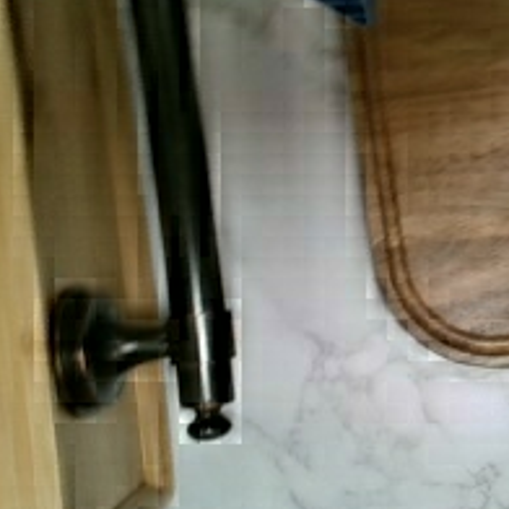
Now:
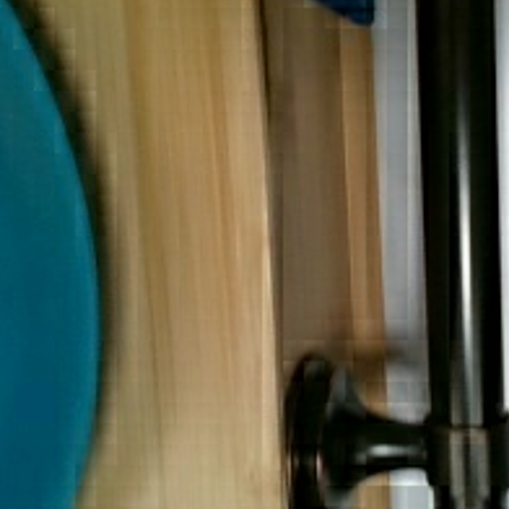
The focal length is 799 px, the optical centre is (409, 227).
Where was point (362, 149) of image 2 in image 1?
[125, 160]
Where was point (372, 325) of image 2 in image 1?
[143, 295]
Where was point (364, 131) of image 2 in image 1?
[127, 146]
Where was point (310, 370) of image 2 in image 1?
[75, 293]
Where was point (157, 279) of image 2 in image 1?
out of view
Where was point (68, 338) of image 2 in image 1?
out of view
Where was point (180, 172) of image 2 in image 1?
out of view
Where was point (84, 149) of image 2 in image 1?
out of view
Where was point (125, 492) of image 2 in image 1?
out of view
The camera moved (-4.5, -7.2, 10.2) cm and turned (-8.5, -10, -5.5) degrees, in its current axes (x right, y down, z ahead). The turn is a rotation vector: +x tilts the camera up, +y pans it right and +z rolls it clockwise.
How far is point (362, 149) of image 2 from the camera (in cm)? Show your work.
Same point in image 1: (125, 160)
Lens distortion: small
Without the rotation = (125, 160) rotated by (8.5, 10, 5.5) degrees = (282, 24)
Parallax in y = 24 - 149 = -125 px
Pixels from centre = 24 - 227 = -203 px
Depth = (focal length * move down - pixels from centre * move ahead) / parallax = (799 * (-7.2) - (-203) * 10.2) / (-125) = (-5752.8 - (-2070.6)) / (-125) = -3682.2 / (-125) = 29.5 cm
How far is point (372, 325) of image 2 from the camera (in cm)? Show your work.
Same point in image 1: (143, 295)
Lens distortion: small
Without the rotation = (143, 295) rotated by (8.5, 10, 5.5) degrees = (291, 158)
Parallax in y = 158 - 325 = -167 px
Pixels from centre = 158 - 227 = -69 px
Depth = (focal length * move down - pixels from centre * move ahead) / parallax = (799 * (-7.2) - (-69) * 10.2) / (-167) = (-5752.8 - (-703.8)) / (-167) = -5049 / (-167) = 30.2 cm
